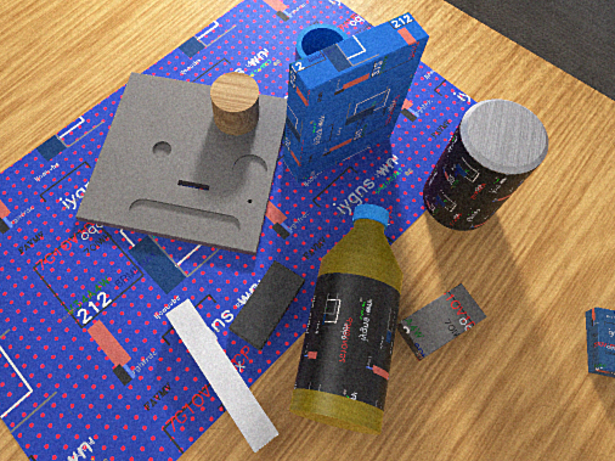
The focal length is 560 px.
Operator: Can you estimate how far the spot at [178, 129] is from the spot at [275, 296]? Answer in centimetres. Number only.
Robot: 19.2
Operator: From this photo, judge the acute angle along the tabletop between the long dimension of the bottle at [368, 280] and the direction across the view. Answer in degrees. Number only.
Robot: 78
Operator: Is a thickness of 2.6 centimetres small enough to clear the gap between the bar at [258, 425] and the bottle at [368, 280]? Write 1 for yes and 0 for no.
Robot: 0
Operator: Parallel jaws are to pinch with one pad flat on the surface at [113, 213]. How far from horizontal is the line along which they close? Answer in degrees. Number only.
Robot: 90
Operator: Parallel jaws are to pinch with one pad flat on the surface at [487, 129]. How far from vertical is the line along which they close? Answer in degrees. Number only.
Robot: 0
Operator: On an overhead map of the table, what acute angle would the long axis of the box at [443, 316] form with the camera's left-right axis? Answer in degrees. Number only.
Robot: 32
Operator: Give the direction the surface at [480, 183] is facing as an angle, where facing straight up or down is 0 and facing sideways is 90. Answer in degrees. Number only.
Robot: 90
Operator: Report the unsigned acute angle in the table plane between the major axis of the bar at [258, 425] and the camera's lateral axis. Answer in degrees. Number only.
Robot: 52
